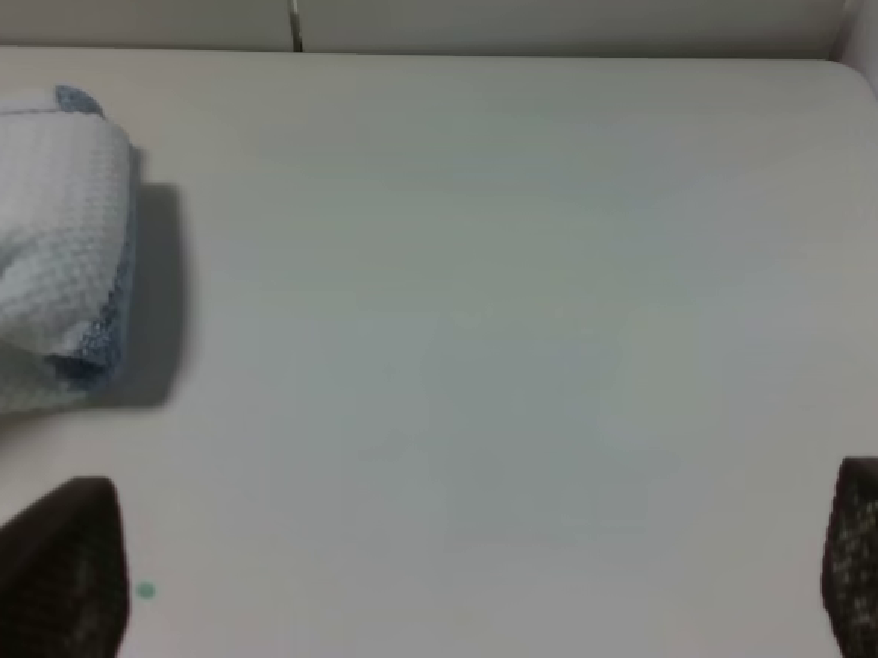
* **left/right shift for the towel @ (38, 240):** Left 184 mm.
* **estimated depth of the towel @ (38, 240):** 424 mm.
